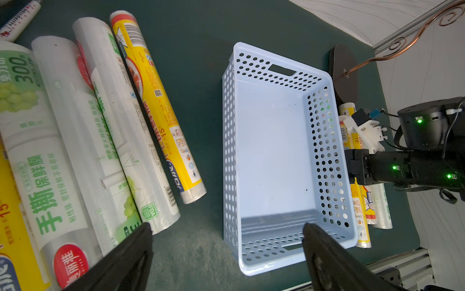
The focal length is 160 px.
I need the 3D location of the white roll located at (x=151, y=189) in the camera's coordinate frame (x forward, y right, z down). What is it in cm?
(21.7, -10.7, 5.8)
